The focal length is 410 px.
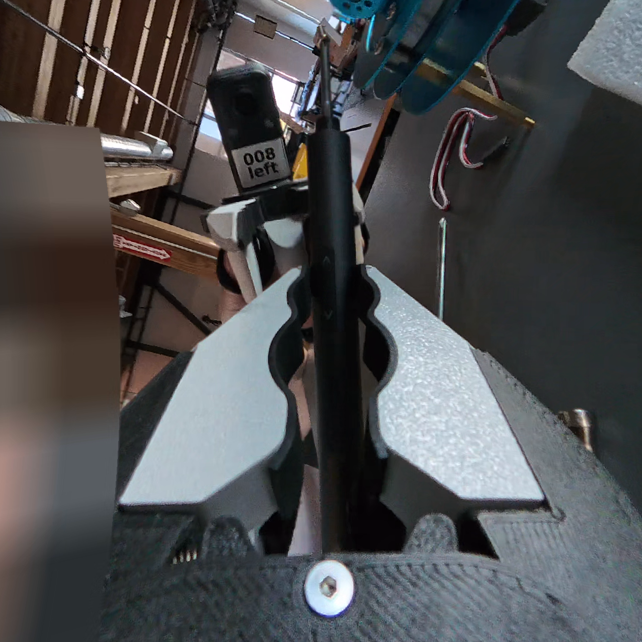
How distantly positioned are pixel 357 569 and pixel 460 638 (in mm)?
13

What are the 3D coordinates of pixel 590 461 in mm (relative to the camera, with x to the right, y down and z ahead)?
(46, 24, 69)

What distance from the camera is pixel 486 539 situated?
5.9 cm

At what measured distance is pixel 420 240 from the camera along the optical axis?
254 mm

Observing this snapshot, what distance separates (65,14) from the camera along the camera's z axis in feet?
12.727

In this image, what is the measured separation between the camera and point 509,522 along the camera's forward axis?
6.1 centimetres

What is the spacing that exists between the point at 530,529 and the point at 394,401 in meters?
0.030

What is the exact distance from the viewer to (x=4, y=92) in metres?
3.424

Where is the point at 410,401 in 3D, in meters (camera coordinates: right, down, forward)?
(0.018, 0.016, 0.081)

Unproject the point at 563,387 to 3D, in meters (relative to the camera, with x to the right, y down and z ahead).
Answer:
(0.077, 0.021, 0.126)

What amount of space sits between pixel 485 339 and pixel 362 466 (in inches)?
2.88

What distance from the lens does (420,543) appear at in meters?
0.058

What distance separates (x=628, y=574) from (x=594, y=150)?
5.43 inches

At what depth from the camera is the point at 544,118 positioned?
0.169m

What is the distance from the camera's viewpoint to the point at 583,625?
47mm

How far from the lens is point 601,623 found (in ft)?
0.164
